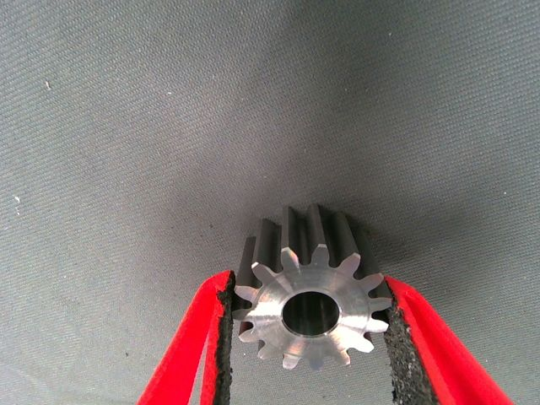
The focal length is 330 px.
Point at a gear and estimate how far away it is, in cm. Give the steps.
Position in the image: (308, 308)
Endpoints: (312, 205), (312, 368)
Size in the image = 368 - 205 = 163 px
Actual size ≈ 4.5 cm
Distance from the camera = focal length × actual size / size in the image = 330 × 4.5 / 163 = 9.1 cm
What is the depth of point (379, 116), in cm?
8.6
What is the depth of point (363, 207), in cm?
9.7
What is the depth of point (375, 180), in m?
0.093
